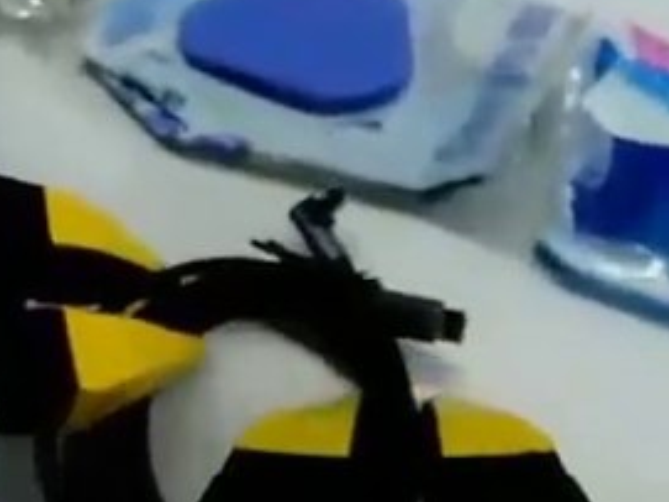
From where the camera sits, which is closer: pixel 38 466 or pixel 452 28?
pixel 38 466

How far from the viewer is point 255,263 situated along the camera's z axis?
14.8 centimetres

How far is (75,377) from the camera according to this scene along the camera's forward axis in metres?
0.10

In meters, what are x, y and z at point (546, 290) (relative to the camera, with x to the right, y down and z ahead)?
(0.060, 0.013, 0.141)

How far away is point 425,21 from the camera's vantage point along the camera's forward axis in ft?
0.61

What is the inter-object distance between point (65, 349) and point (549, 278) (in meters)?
0.13

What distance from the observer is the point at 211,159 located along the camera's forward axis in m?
0.19

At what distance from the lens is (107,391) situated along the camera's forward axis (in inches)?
4.12

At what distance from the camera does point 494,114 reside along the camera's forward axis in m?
0.15

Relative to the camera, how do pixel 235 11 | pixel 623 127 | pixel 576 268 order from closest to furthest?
pixel 623 127 → pixel 576 268 → pixel 235 11

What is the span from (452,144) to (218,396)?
0.335 ft

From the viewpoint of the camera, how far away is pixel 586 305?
0.447 ft

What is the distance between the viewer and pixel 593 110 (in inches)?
4.62

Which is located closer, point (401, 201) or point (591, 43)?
point (591, 43)

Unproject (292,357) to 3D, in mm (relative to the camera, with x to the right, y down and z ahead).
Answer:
(-12, 30, 147)

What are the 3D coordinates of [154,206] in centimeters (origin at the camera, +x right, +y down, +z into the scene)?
(-6.6, -1.5, 18.3)

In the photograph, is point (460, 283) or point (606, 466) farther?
point (460, 283)

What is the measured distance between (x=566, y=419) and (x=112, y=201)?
0.559 ft

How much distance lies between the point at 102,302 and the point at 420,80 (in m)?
0.13

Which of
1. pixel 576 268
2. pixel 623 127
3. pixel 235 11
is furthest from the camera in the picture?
pixel 235 11

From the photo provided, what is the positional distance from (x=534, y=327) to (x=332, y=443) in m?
0.07

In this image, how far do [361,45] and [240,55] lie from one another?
0.05 metres

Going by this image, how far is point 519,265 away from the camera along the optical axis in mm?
146
